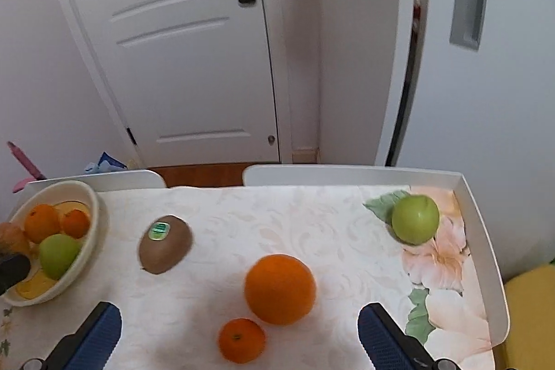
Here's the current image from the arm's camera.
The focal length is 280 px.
Input: If the wrist camera rolled 180 degrees about its lens axis, on which side of the green apple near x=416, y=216 would the large orange near x=278, y=284 appear, right or left?
Output: right
Input: If one arm comes in from the left edge of the photo and another from the right, which arm is farther from the green apple, right or left?
Output: left
Input: For a narrow frame that holds only half the photo, left or right, which half should go in so the part of the bowl near x=57, y=193 is included?
Output: left
Input: Which vertical edge of the frame is the closest one to the bowl near x=57, y=193, left or right?
Output: left
